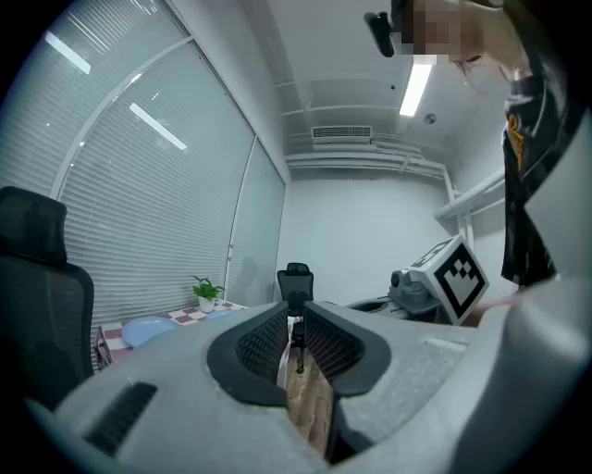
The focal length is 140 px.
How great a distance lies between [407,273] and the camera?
13.3 cm

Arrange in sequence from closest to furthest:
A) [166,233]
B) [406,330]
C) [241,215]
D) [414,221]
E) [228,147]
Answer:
[406,330] < [166,233] < [228,147] < [241,215] < [414,221]

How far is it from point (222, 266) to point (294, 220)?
1495 mm

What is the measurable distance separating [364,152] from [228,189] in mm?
2061

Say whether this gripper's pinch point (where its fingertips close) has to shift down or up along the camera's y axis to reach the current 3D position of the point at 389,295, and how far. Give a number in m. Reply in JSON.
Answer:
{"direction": "down", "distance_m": 0.028}

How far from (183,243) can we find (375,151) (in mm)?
2623

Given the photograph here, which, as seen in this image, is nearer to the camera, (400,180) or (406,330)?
(406,330)

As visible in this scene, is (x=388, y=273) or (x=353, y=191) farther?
(x=353, y=191)

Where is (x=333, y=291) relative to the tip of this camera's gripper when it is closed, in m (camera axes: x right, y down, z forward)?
(0.552, 0.800, 1.878)

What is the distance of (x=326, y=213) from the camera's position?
2.289 m

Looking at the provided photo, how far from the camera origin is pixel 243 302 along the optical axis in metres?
1.311

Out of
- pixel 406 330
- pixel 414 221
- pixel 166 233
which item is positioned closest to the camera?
pixel 406 330

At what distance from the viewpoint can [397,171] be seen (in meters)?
2.255

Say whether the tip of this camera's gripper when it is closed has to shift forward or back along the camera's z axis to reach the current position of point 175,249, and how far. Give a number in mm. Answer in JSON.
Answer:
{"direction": "forward", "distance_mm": 542}

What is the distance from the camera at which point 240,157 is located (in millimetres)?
1153

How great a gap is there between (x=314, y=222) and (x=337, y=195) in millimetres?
641

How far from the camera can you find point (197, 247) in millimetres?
812

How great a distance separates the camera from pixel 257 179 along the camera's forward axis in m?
1.499

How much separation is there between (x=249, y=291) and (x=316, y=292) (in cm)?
105.4

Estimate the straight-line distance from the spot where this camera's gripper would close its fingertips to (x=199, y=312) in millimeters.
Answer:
904

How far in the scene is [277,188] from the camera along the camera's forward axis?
6.919 ft

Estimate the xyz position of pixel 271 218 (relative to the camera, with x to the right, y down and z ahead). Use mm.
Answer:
(-352, -225, 1943)

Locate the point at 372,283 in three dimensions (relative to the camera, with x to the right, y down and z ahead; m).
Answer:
(1.158, 0.749, 1.915)

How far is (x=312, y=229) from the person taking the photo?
7.413 ft

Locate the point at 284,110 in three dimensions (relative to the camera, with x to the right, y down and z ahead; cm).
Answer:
(-19.8, -205.8, 185.5)

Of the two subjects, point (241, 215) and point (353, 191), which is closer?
point (241, 215)

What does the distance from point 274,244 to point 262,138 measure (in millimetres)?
1451
